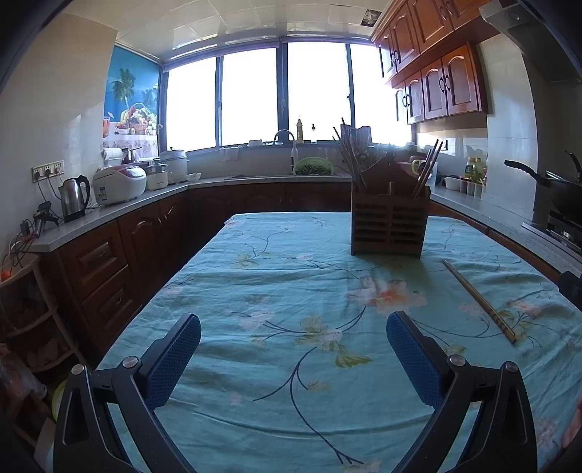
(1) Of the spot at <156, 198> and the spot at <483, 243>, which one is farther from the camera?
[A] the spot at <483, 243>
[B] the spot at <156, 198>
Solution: B
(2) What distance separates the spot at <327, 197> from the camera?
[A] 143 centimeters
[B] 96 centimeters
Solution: A
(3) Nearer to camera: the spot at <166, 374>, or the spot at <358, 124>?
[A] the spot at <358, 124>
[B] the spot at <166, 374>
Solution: B
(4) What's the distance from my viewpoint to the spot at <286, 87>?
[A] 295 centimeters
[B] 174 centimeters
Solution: B
